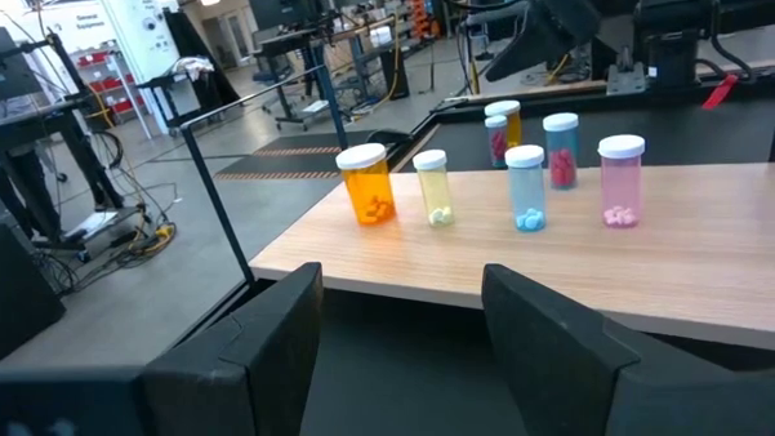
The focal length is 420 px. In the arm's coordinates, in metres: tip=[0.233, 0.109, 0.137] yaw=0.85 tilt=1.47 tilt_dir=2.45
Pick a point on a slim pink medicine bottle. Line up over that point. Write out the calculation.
Slim pink medicine bottle: pixel (622, 147)
Spot straight below the gripper: below the picture
Offset right in the picture ≈ 0.147 m
Offset up in the picture ≈ 0.170 m
Picture right, in the arm's axes = (cos(yaw), sin(yaw)) = (cos(0.85), sin(0.85)) = (0.660, 0.751)
Picture up, in the arm's axes = (-sin(yaw), cos(yaw)) = (-0.751, 0.660)
Move = offset right * picture right + offset up * picture up = 0.147 * (0.660, 0.751) + 0.170 * (-0.751, 0.660) = (-0.031, 0.223) m
New position = tip + move = (0.233, 0.109) + (-0.031, 0.223) = (0.202, 0.332) m
Distance to move = sqrt((-0.031)^2 + 0.223^2) = 0.225 m
Lined up to begin with (within 0.02 m)? 0.225 >= 0.02, so no
